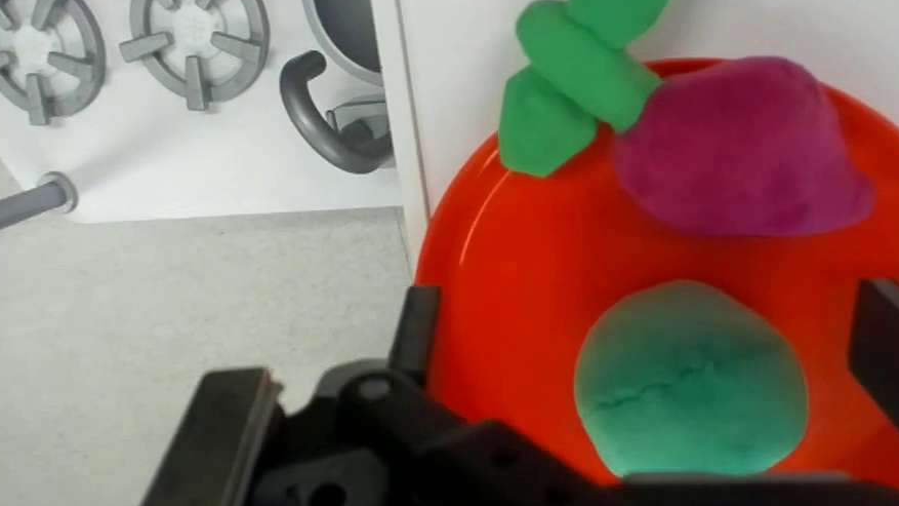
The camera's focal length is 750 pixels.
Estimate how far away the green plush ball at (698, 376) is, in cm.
21.4
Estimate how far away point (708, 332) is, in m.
0.210
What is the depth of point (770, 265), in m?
0.246
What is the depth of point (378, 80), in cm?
66.5
